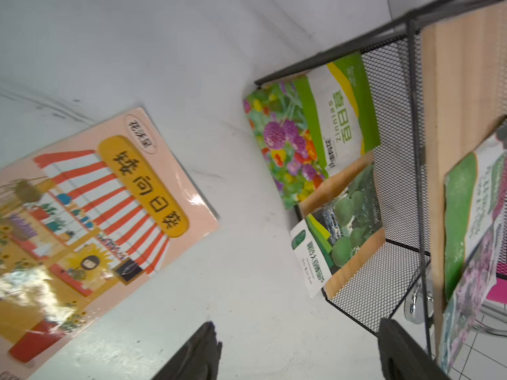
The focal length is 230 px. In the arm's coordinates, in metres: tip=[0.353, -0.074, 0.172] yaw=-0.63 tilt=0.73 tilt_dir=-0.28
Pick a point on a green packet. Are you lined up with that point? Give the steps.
Green packet: pixel (312, 116)
Going straight down, the gripper lands at: (181, 226)
Error right in the image ~ 0.138 m
Error up in the image ~ 0.097 m
Image right, in the arm's axes = (cos(yaw), sin(yaw)) = (cos(-0.63), sin(-0.63)) = (0.808, -0.589)
Image up, in the arm's axes = (-sin(yaw), cos(yaw)) = (0.589, 0.808)
Move = error right * image right + error up * image up = 0.138 * (0.808, -0.589) + 0.097 * (0.589, 0.808) = (0.169, -0.003) m
New position = tip + move = (0.353, -0.074) + (0.169, -0.003) = (0.522, -0.077) m
Distance to move = sqrt(0.169**2 + (-0.003)**2) = 0.169 m
Lined up (within 0.02 m)? 0.169 >= 0.02, so no
